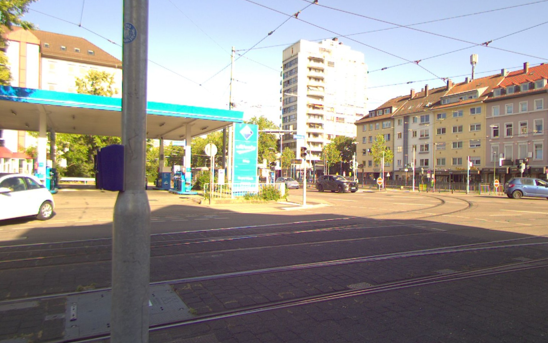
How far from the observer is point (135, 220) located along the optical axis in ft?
38.3

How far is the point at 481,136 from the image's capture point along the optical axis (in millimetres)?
61731

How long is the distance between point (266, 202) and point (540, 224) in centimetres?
1133

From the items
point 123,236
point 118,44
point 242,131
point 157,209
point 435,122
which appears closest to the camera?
point 118,44

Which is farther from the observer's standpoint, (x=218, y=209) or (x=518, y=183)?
(x=518, y=183)

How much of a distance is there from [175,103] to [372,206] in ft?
42.5

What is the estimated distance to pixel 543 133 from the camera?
53041mm

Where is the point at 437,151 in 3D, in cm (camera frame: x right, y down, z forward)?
(3084, -357, 6967)

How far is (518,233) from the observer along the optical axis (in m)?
8.85

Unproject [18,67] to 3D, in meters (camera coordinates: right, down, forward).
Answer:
(-32.33, -12.67, 50.18)

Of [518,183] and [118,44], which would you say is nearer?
[118,44]

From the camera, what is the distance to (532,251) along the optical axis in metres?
6.70

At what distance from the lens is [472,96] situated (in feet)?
207

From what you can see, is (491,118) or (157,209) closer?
(157,209)

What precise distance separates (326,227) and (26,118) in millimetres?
26233

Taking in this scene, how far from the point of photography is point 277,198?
20.3 metres

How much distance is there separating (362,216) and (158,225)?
20.8 ft

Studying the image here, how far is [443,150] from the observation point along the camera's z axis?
68567 millimetres

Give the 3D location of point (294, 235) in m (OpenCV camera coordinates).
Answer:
(0.45, 1.35, 8.27)

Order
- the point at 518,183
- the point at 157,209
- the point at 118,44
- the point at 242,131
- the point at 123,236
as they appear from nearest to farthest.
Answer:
the point at 118,44 → the point at 123,236 → the point at 157,209 → the point at 242,131 → the point at 518,183

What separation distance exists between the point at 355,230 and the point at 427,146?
6880cm

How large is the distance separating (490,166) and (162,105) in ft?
182

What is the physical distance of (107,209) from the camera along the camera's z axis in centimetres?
1442
